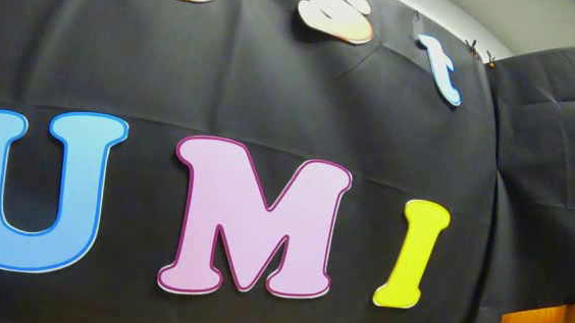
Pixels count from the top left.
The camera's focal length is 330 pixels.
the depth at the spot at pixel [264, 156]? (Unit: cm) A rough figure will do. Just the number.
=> 60
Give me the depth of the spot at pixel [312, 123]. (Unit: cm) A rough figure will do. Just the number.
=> 66
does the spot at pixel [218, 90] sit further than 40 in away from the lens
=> No.
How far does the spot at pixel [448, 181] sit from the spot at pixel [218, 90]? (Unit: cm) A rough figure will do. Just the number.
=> 63
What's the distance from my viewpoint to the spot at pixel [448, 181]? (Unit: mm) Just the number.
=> 818
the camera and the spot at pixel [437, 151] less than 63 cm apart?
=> No.
